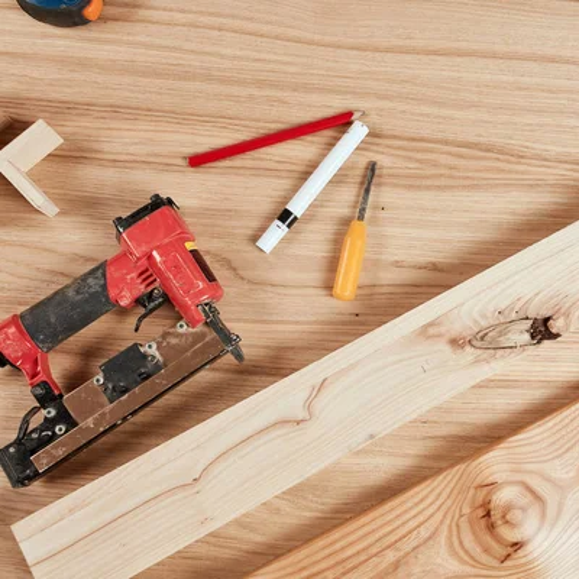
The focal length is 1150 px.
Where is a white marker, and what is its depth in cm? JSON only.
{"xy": [313, 186], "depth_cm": 106.4}
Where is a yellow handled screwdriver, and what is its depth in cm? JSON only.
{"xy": [353, 248], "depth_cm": 105.5}
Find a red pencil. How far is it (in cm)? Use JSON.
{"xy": [272, 138], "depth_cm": 107.5}
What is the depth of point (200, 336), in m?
0.999
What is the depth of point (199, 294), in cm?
98.3
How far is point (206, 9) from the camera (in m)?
1.095
